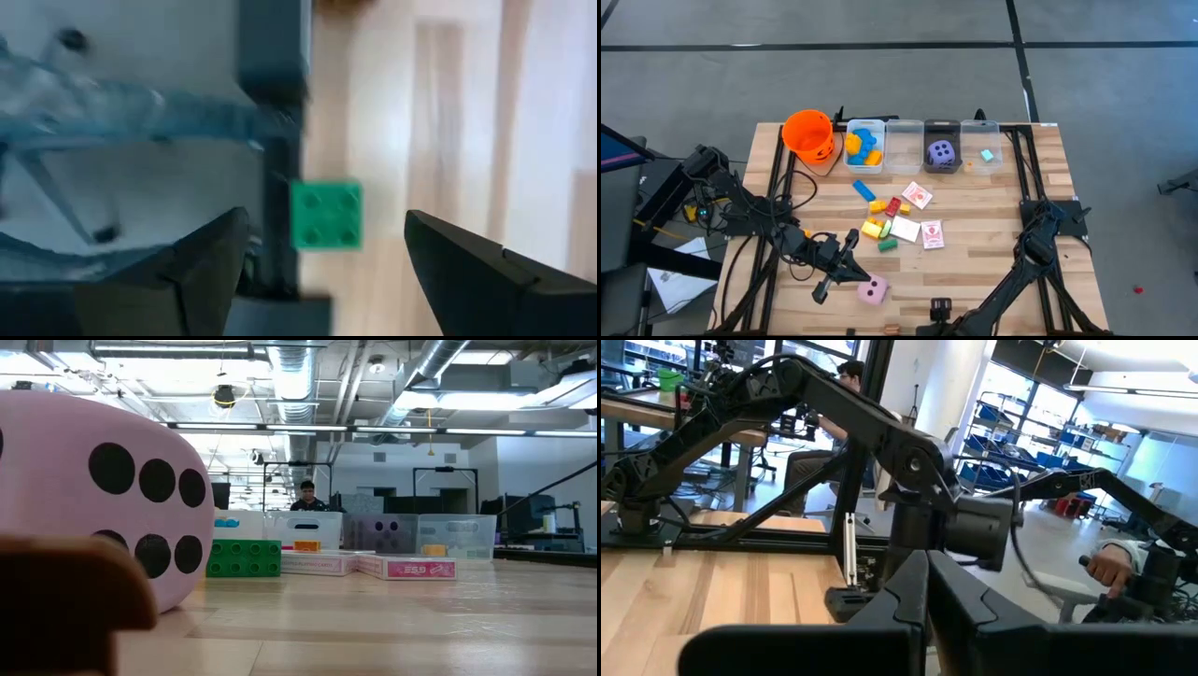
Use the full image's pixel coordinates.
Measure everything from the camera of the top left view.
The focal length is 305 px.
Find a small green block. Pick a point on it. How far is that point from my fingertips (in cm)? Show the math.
Where the fingertips would meet: at (328, 221), depth ≈ 10.9 cm
Small green block: at (325, 215), depth ≈ 13.9 cm
Forward = object depth − fingertip depth = 13.9 − 10.9 = 3.0 cm
Right of the fingertips ≈ 0.1 cm
Down from the fingertips ≈ 0.2 cm
Distance = √(forward² + right² + down²) = √(3.0² + 0.1² + 0.2²) = 3.0 cm
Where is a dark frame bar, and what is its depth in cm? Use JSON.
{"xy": [280, 187], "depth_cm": 15.6}
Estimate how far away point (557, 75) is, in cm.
15.2
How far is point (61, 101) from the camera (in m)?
0.154
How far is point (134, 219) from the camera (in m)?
0.163
